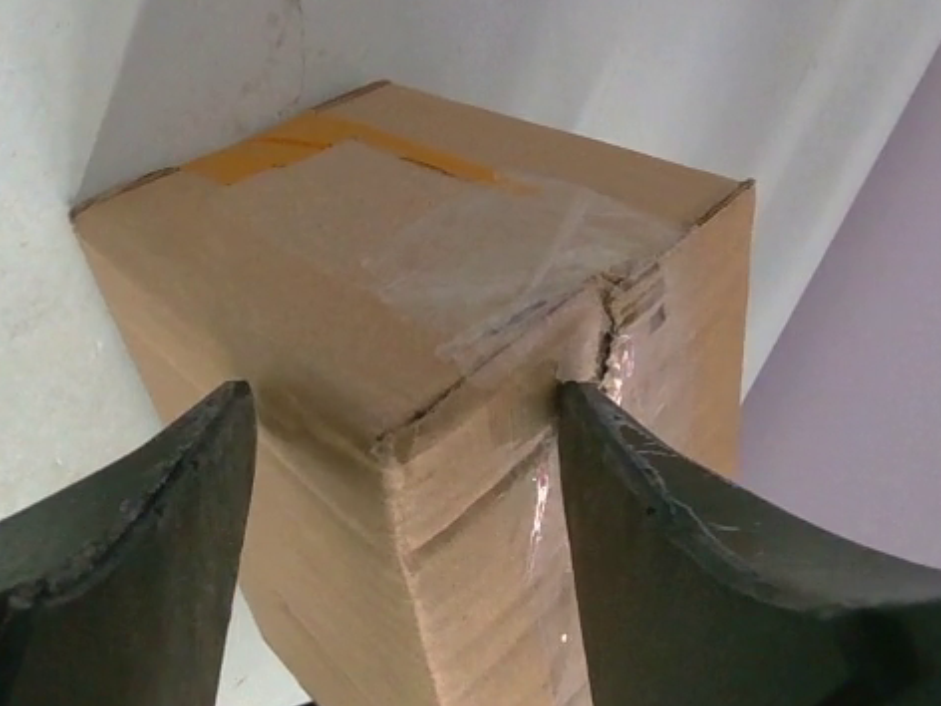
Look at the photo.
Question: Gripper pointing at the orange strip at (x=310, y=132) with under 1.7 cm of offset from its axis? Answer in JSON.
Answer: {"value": false}

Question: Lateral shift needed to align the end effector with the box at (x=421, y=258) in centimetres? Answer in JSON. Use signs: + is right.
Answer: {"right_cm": 0.3}

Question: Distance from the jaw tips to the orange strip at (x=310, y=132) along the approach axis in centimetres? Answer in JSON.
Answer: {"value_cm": 9.1}

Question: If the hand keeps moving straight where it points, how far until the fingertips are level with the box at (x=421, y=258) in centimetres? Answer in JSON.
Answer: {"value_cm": 2.7}

